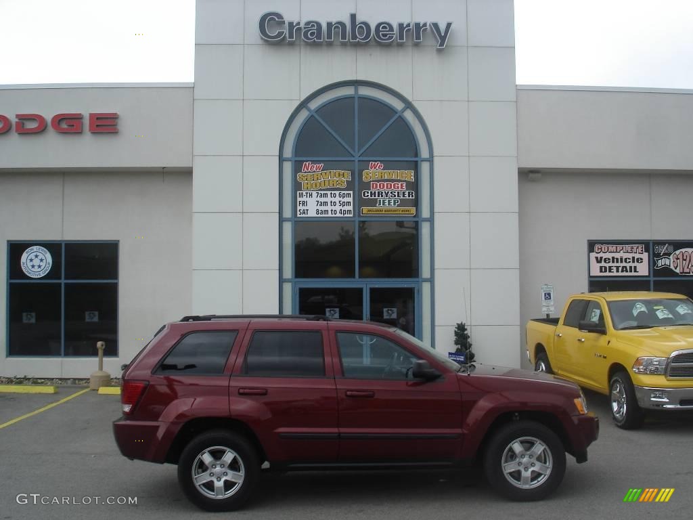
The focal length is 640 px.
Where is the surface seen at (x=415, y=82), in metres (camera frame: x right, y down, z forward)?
(1.51, -3.88, 14.02)

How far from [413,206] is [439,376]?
8118 mm

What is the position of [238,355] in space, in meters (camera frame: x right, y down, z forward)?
(-1.04, 0.92, 6.16)

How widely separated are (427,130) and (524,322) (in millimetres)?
4911

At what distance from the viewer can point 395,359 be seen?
20.5 feet

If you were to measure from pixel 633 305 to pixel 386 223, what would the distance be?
5434mm

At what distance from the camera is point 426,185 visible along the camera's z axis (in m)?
13.9

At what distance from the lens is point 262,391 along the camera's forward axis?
5.96 meters

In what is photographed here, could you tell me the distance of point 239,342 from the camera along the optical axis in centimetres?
622

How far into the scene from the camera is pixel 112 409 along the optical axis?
36.6 ft

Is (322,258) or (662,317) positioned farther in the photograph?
(322,258)

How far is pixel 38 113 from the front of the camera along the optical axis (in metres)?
14.1

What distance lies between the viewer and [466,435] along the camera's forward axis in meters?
5.98

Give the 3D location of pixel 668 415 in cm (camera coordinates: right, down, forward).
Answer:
(501, 242, 996)

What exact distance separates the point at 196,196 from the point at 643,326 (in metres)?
8.99

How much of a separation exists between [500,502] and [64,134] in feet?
39.9

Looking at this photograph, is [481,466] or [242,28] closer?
[481,466]

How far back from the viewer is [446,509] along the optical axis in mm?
5992

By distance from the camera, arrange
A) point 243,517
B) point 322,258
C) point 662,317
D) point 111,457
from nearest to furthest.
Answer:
point 243,517 < point 111,457 < point 662,317 < point 322,258

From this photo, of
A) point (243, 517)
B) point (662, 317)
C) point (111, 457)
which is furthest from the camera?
point (662, 317)

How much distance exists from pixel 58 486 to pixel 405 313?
831cm

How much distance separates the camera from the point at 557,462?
6.05 meters

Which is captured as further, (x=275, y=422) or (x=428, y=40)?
(x=428, y=40)
